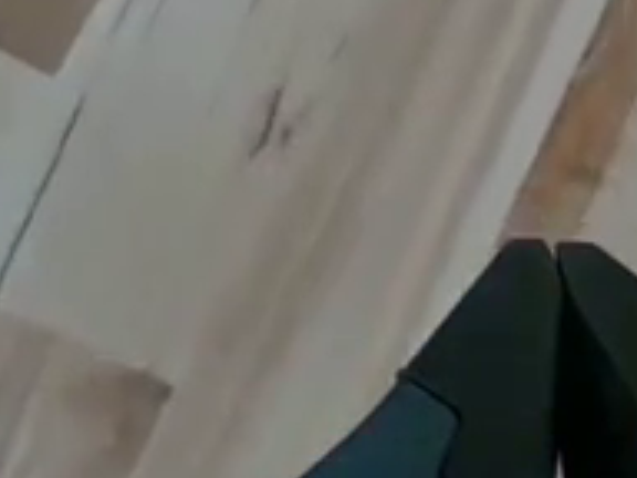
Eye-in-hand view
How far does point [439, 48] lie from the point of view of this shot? 8.2 inches
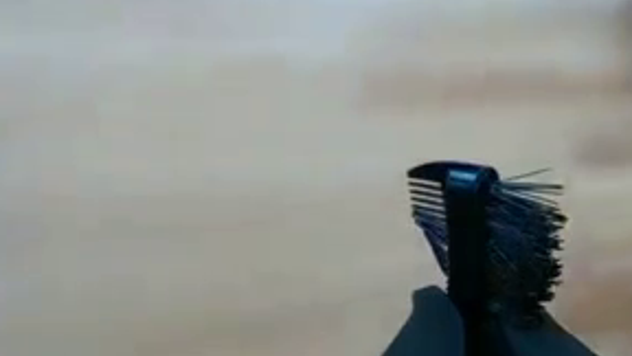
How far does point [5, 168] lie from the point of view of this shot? 12.0 inches
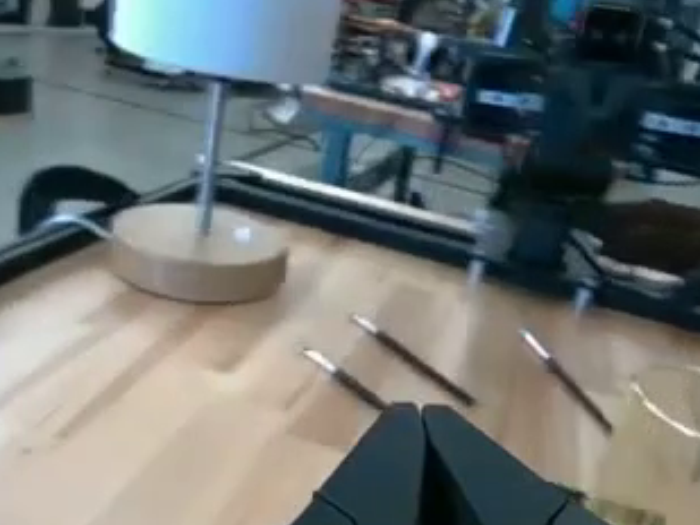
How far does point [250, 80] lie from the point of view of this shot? 19.8 inches
